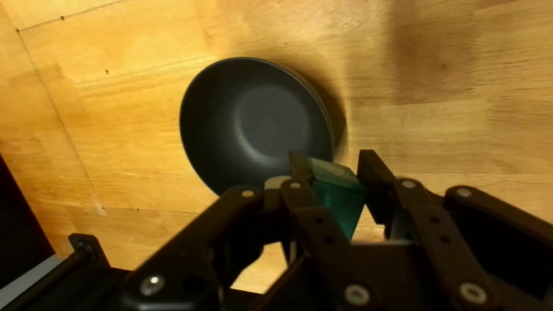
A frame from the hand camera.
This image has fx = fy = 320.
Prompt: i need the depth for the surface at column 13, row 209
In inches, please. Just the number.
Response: 26.6

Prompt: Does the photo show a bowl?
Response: Yes

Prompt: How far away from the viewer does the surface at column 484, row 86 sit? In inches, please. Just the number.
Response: 11.6

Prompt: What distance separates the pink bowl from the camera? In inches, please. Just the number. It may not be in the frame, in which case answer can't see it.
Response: can't see it

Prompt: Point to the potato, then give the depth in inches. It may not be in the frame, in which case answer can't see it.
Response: can't see it

